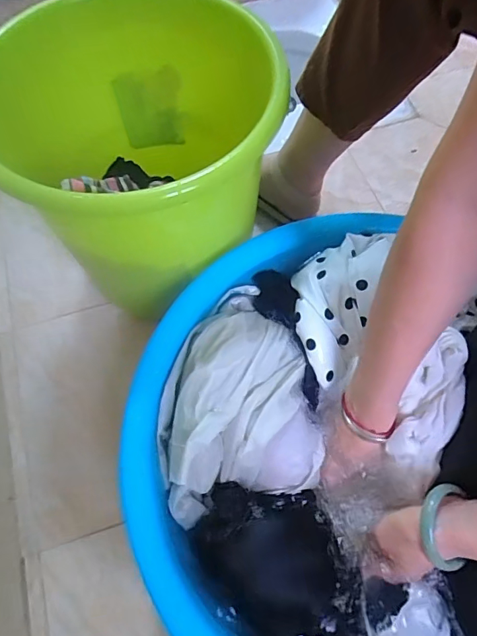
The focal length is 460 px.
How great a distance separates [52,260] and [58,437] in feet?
0.902

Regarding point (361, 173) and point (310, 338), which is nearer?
point (310, 338)

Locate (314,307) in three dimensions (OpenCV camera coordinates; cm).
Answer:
(7.8, -1.1, 47.2)

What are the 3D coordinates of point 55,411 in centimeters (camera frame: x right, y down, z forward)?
(-23.9, 12.2, 60.4)

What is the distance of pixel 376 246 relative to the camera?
489 millimetres

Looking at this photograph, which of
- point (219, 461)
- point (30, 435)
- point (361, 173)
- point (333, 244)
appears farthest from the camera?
point (361, 173)

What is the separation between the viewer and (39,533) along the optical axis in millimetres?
552

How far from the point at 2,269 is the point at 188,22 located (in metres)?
0.441

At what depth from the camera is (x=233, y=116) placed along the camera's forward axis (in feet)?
2.236

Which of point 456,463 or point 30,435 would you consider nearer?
point 456,463

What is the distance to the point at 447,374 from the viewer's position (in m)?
0.430

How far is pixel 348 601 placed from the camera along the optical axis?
39.0 centimetres

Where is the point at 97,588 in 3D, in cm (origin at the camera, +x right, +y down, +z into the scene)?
(-16.2, 31.0, 53.0)

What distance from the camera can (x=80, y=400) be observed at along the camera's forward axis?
0.609 metres

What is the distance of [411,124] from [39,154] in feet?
2.069

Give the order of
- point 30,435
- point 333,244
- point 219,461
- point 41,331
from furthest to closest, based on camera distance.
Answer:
point 41,331 → point 30,435 → point 333,244 → point 219,461

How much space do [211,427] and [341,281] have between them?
0.198m

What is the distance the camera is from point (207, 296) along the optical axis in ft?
1.649

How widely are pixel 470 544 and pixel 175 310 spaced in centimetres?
33.7

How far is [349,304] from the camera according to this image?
47.1 centimetres

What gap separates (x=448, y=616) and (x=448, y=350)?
228 mm

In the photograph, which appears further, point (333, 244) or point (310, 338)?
point (333, 244)

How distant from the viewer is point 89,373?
2.065 ft
